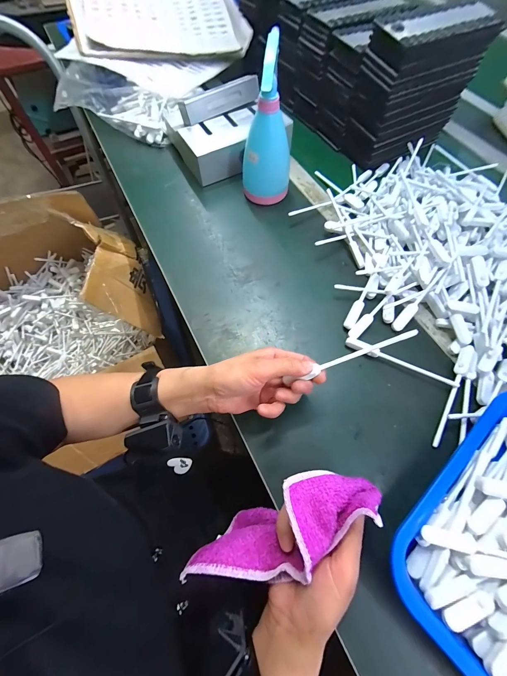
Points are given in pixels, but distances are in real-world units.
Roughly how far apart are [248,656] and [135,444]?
217 millimetres

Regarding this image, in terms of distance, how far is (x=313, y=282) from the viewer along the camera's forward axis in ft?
1.43

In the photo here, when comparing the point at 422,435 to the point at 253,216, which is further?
the point at 253,216

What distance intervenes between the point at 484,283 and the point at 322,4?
0.58 metres

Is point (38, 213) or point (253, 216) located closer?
point (253, 216)

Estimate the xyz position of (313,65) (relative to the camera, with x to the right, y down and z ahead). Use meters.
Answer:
(0.115, -0.521, 0.529)

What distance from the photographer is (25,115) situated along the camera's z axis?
3.306 ft

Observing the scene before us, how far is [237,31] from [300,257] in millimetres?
666

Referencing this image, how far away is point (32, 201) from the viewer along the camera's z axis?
57.9 centimetres

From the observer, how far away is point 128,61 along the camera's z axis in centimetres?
57.1

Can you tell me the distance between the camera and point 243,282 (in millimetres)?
436

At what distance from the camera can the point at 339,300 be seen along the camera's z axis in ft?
1.39

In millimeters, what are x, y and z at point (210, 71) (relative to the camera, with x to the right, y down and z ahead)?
(-96, -595, 618)

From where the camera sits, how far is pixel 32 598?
0.561ft

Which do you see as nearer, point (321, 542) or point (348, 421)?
point (321, 542)

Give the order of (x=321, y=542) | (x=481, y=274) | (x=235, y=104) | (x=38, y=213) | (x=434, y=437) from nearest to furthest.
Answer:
(x=321, y=542) < (x=434, y=437) < (x=481, y=274) < (x=235, y=104) < (x=38, y=213)

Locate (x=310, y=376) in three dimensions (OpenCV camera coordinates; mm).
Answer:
(63, 43, 308)

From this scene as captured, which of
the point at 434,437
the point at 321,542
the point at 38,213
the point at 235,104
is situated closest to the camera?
the point at 321,542

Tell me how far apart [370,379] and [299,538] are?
0.715ft

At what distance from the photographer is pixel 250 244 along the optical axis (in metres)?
0.47

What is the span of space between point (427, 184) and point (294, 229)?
0.24m

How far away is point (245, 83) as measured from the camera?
519 millimetres

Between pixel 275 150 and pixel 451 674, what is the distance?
653 mm
